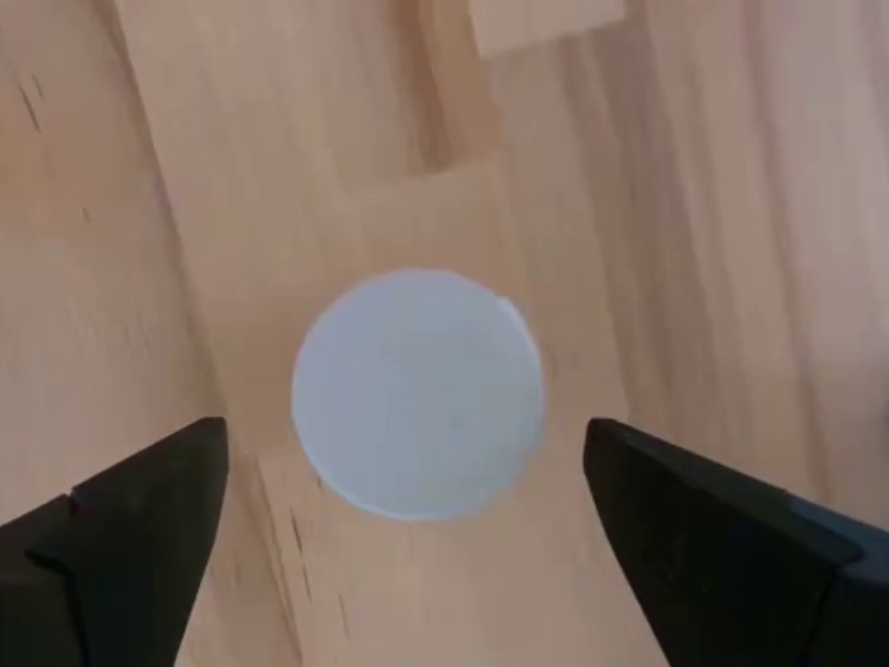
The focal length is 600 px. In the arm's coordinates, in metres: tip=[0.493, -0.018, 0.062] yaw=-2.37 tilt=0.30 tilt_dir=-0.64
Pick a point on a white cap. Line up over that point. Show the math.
White cap: at (417, 386)
Spot straight below the gripper: (415, 439)
Error right in the picture ≈ -0.001 m
Error up in the picture ≈ 0.011 m
Picture right, in the arm's axes = (cos(yaw), sin(yaw)) = (cos(-2.37), sin(-2.37)) = (-0.717, -0.697)
Picture up, in the arm's axes = (-sin(yaw), cos(yaw)) = (0.697, -0.717)
Move = error right * picture right + error up * picture up = -0.001 * (-0.717, -0.697) + 0.011 * (0.697, -0.717) = (0.008, -0.007) m
Goal = tip + move = (0.493, -0.018) + (0.008, -0.007) = (0.501, -0.025) m
Length of the move = sqrt(0.008^2 + (-0.007)^2) = 0.011 m
Lined up before moving (within 0.02 m)? 0.011 < 0.02, so yes
